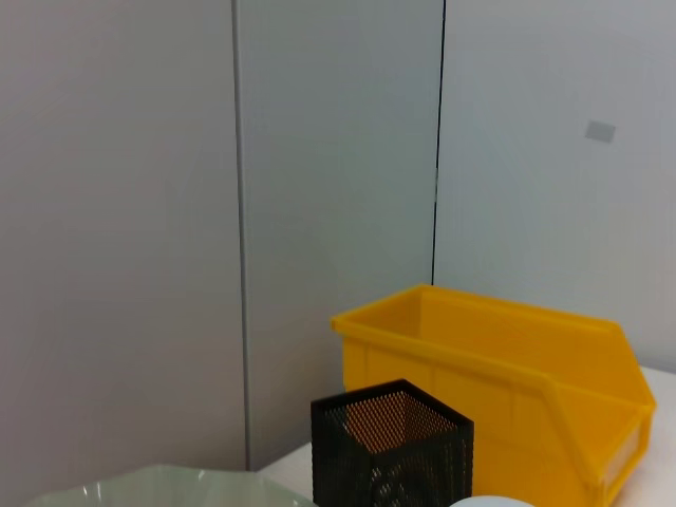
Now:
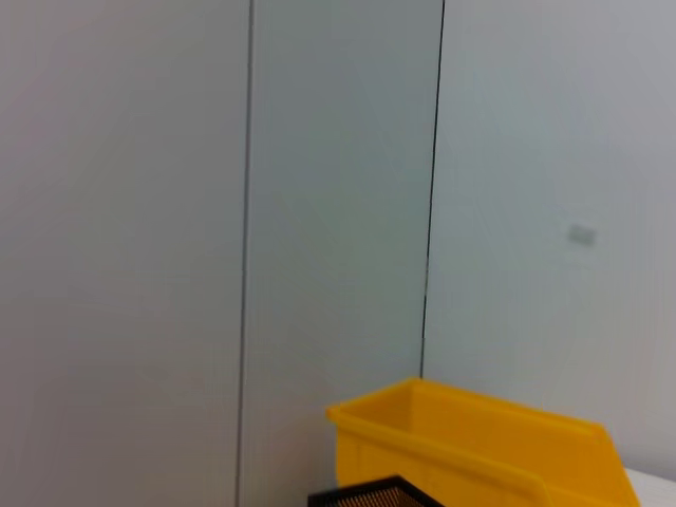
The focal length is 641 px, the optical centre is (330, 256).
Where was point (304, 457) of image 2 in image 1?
[314, 367]
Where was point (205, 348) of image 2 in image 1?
[203, 260]
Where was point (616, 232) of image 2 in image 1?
[635, 125]
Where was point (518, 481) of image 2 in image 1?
[527, 380]
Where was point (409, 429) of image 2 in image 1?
[418, 335]
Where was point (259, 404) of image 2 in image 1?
[264, 315]
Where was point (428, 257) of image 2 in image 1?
[437, 162]
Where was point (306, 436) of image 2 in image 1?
[315, 346]
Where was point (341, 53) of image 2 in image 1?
out of view
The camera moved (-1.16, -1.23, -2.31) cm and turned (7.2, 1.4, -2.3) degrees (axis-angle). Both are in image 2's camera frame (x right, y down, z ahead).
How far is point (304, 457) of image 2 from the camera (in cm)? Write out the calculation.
In image 1: (314, 367)
Lens distortion: small
With the camera's turn undone = (314, 367) rotated by (-7.2, -1.4, 2.3) degrees = (291, 451)
Shift in x = 291 - 304 = -13 px
Pixels from centre = 291 - 330 = -39 px
Depth = (focal length * move right - pixels from centre * move ahead) / shift = (641 * (-1.16) - (-39) * (-2.31)) / (-13) = (-743.56 - 90.09) / (-13) = -833.65 / (-13) = 64.1 cm
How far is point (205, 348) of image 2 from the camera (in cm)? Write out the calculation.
In image 1: (203, 260)
Lens distortion: small
With the camera's turn undone = (203, 260) rotated by (-7.2, -1.4, 2.3) degrees = (184, 336)
Shift in x = 184 - 205 = -21 px
Pixels from centre = 184 - 330 = -146 px
Depth = (focal length * move right - pixels from centre * move ahead) / shift = (641 * (-1.16) - (-146) * (-2.31)) / (-21) = (-743.56 - 337.26) / (-21) = -1080.82 / (-21) = 51.5 cm
